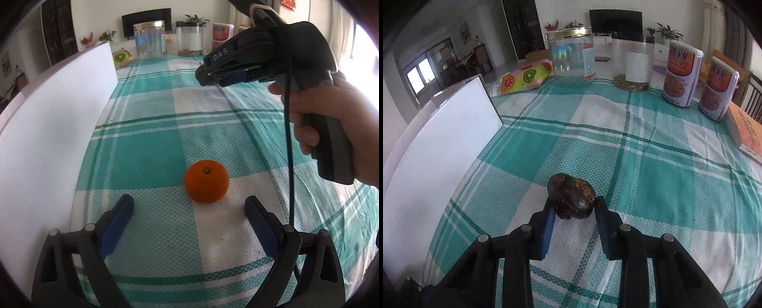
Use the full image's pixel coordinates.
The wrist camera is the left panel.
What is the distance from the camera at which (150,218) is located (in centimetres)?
10.6

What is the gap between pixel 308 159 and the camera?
13.9 cm

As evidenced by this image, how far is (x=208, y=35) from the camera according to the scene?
1.121 feet

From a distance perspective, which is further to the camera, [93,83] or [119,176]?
[93,83]

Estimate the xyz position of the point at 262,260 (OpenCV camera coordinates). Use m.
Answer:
(0.058, 0.080, 0.081)

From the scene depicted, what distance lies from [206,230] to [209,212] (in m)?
0.015

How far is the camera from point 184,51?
1.207 feet

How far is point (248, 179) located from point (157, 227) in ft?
0.292

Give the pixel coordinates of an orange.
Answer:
(206,181)

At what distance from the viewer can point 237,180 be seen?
125 mm

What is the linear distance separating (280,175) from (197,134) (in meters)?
0.100

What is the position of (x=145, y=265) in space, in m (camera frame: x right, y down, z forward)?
(-0.031, 0.080, 0.083)

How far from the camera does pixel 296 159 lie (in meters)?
0.139

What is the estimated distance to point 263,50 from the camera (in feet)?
0.245

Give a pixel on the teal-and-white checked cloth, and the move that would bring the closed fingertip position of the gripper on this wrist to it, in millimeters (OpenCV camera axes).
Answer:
[147, 154], offset (-41, -38, 14)

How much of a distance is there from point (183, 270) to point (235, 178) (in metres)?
0.090

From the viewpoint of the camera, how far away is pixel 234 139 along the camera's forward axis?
0.157 meters

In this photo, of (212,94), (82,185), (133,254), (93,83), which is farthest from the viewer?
(212,94)
